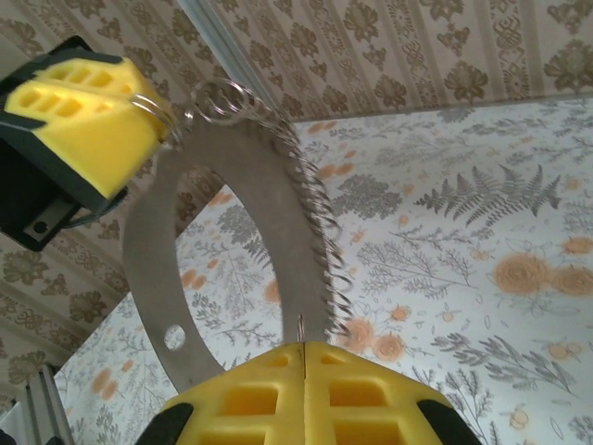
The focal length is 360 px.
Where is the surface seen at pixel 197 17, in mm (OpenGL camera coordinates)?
(-220, 444, -777)

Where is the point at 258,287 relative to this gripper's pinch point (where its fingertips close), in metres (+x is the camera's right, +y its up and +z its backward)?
(-0.061, -0.059, -0.430)

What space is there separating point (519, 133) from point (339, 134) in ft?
1.06

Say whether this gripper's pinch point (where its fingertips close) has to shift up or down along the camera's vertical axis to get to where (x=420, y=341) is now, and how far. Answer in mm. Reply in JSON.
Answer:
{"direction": "down", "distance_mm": 79}

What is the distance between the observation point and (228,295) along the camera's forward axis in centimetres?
54.7

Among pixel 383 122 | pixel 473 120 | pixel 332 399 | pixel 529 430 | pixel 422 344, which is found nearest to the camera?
pixel 332 399

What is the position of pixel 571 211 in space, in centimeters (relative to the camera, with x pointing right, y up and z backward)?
(26.9, 1.0, -35.4)

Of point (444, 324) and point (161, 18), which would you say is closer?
point (444, 324)

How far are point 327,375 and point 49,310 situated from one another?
0.80 m

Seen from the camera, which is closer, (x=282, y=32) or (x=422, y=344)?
(x=422, y=344)

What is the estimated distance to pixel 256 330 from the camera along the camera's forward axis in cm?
46.7

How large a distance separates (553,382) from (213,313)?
16.36 inches

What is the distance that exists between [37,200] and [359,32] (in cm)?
58.3

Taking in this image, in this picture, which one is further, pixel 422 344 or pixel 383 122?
pixel 383 122

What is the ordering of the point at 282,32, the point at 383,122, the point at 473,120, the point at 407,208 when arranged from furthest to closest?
1. the point at 282,32
2. the point at 383,122
3. the point at 473,120
4. the point at 407,208

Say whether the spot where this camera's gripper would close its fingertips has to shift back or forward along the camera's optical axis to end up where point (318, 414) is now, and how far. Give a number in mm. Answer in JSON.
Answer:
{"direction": "back", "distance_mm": 33}

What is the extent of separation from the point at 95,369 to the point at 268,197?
588 millimetres

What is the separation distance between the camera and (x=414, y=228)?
0.45 meters

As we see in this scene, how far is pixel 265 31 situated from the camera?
0.74m

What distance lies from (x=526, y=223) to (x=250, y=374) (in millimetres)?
386

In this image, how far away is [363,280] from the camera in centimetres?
43.2

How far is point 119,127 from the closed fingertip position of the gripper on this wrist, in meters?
0.10

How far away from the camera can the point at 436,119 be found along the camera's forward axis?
575mm

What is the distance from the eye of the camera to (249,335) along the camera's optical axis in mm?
467

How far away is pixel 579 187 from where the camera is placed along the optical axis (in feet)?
1.20

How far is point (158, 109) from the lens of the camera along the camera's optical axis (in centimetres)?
14.0

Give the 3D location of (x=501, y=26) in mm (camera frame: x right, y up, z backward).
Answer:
(269, 259, -474)
